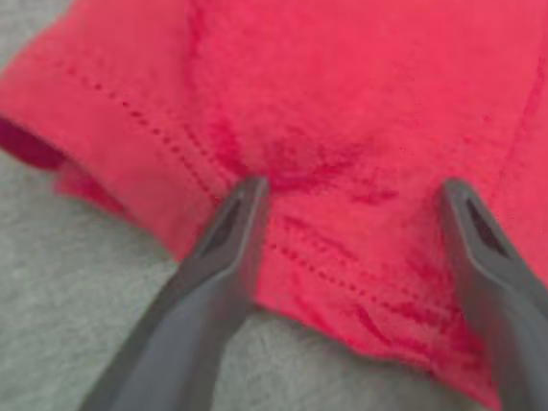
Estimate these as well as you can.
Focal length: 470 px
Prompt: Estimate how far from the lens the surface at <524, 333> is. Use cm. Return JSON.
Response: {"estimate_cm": 6.6}

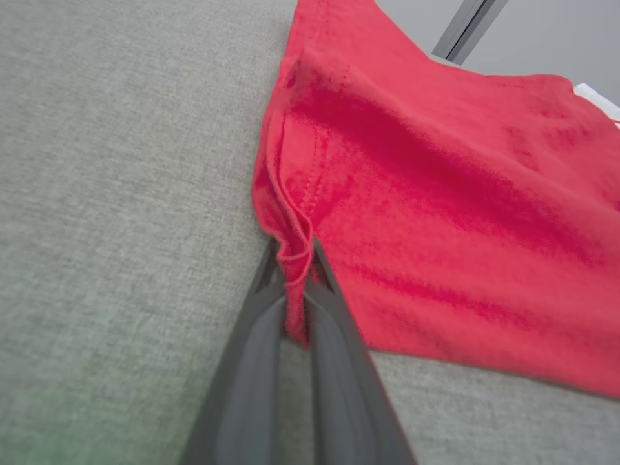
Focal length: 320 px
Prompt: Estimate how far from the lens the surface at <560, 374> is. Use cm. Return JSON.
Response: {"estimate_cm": 10.8}

